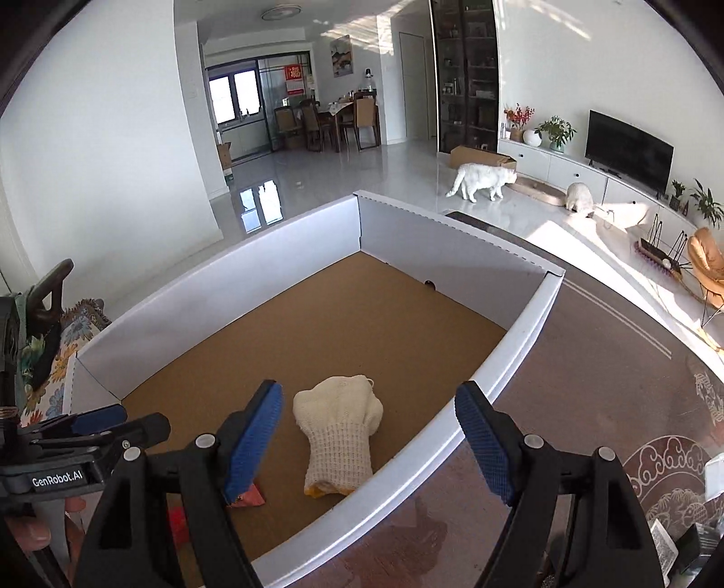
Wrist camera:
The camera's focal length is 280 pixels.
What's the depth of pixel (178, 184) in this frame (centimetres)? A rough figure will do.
Around 140 centimetres

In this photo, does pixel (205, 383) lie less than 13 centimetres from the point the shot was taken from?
No

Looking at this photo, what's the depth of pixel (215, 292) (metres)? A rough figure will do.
Around 0.30 metres

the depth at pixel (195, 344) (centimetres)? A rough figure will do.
Around 30 centimetres

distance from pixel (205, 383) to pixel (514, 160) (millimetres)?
Around 2933 millimetres

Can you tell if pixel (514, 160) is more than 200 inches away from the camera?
No

